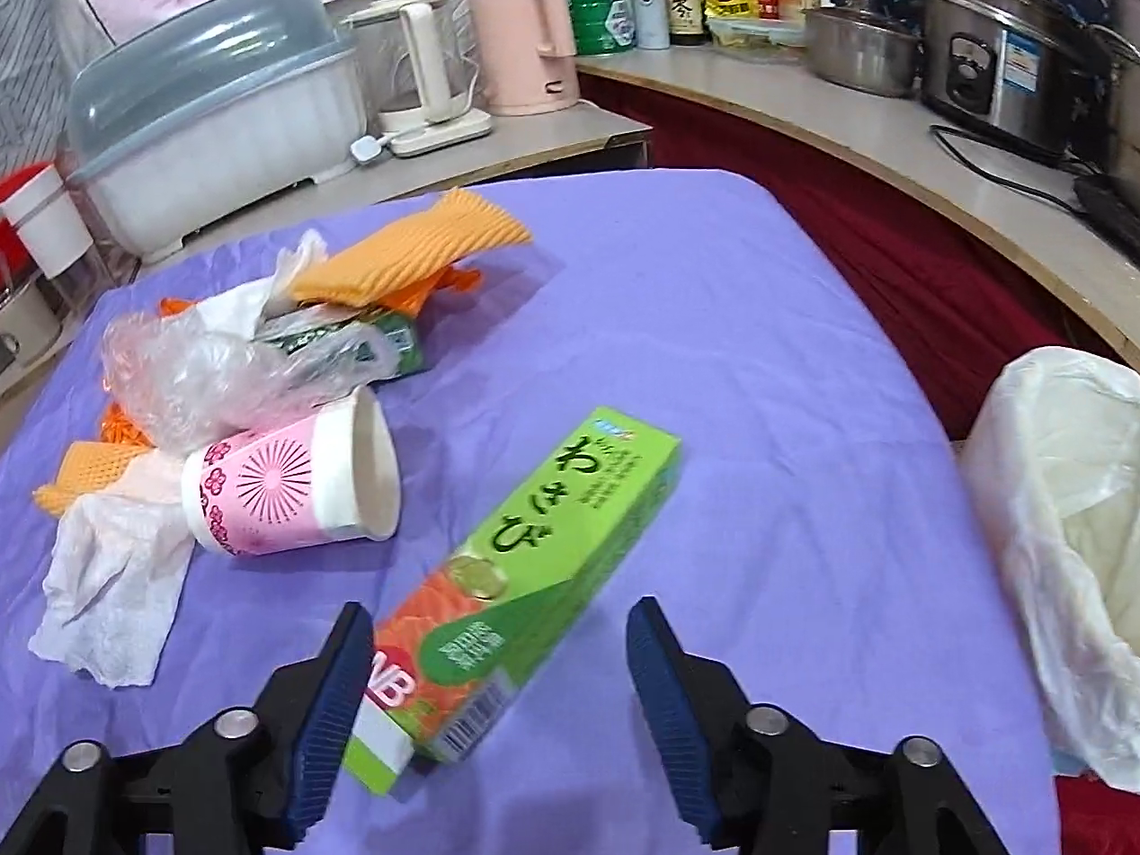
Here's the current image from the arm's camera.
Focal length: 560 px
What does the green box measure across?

48 mm

